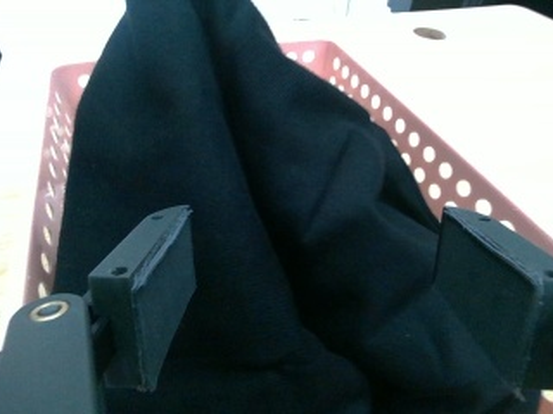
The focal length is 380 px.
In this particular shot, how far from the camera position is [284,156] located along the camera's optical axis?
0.420 ft

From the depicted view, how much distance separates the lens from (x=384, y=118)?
24.8 cm

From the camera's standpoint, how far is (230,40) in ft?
0.403

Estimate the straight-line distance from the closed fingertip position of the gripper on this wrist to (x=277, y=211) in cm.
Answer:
1.9

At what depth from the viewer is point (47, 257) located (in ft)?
0.531

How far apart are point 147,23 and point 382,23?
1.727ft

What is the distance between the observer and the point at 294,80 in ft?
0.430

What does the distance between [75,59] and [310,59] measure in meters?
0.171

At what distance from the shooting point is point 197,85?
0.115 m

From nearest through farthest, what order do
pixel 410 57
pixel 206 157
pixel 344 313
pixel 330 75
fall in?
pixel 206 157 < pixel 344 313 < pixel 330 75 < pixel 410 57

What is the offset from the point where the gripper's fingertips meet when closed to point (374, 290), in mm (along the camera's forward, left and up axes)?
(19, -23, -22)

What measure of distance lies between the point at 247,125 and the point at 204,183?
1.04 inches

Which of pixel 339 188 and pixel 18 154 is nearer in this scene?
pixel 339 188

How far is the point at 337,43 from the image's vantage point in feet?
0.950

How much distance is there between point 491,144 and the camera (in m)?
0.354

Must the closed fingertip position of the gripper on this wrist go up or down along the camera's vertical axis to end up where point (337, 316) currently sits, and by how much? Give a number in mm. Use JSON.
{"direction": "down", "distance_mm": 32}

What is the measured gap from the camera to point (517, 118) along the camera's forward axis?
1.273 ft

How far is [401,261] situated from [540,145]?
0.317 meters

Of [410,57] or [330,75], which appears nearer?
[330,75]

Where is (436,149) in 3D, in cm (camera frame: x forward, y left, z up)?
(20.9, -9.0, 3.3)

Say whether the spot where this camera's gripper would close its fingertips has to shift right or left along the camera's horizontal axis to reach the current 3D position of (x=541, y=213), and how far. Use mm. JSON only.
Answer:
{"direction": "right", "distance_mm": 200}

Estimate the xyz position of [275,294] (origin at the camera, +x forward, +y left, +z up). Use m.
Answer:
(0.121, 0.000, -0.028)

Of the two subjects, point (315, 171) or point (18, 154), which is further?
point (18, 154)

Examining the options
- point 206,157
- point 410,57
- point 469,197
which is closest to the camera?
point 206,157

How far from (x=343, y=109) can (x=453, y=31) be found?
508mm

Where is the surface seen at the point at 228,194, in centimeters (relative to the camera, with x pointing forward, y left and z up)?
(11.7, 1.5, 0.4)

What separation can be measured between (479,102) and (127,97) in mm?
401
